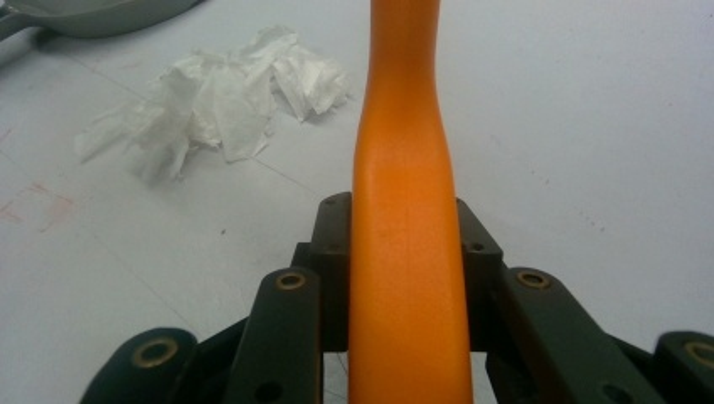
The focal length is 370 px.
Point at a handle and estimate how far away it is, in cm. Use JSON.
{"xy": [410, 367], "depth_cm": 6.4}
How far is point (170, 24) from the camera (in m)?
0.34
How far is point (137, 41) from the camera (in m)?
0.33
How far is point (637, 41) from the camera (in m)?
0.25
